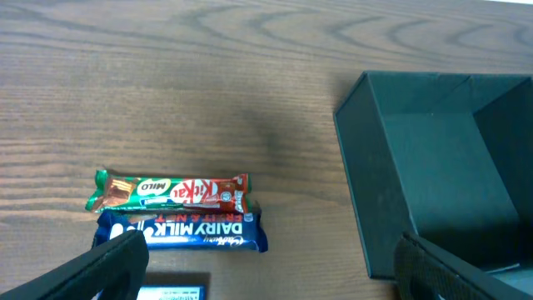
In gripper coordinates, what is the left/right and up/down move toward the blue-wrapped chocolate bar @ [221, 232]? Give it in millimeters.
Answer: 40 millimetres left, then 93 millimetres down.
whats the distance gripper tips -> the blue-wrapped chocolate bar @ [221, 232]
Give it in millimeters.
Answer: ~147 millimetres.
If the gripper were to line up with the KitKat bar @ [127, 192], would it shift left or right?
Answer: Left.
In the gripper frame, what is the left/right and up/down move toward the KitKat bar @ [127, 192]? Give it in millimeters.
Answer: 121 millimetres left, then 62 millimetres down.
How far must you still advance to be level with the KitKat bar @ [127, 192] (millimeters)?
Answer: ~120 millimetres.
